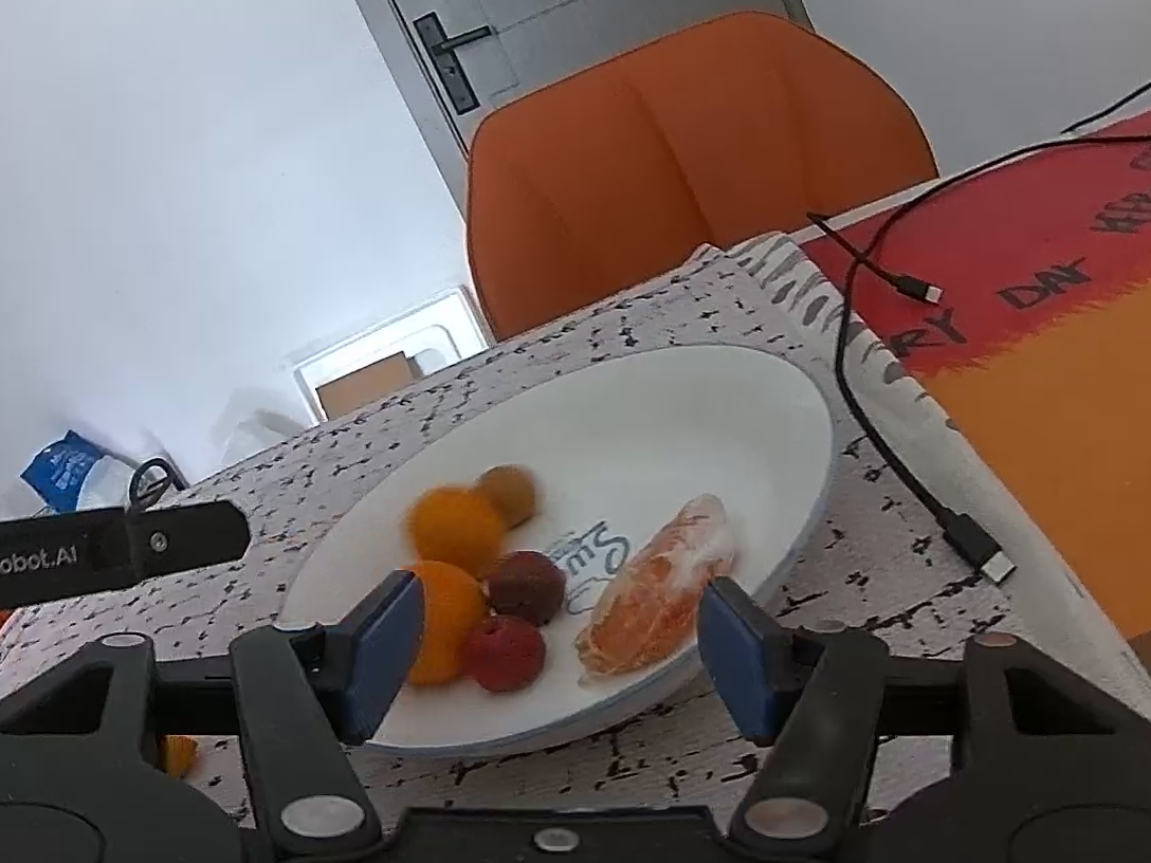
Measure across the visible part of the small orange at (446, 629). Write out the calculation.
Physical size ≈ 3.9 cm
Edge pixels: (446, 562), (447, 682)
Size in the image = √((447 - 446)² + (682 - 562)²) = 120 px
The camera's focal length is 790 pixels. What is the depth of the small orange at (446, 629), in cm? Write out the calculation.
Distance from the camera = focal length · physical size / size in the image = 790 · 3.9 / 120 = 25.7 cm
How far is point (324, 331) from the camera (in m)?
1.806
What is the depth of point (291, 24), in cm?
152.7
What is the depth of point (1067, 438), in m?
0.229
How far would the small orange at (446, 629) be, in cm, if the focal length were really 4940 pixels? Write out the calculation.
Distance from the camera = focal length · physical size / size in the image = 4940 · 3.9 / 120 = 160.6 cm
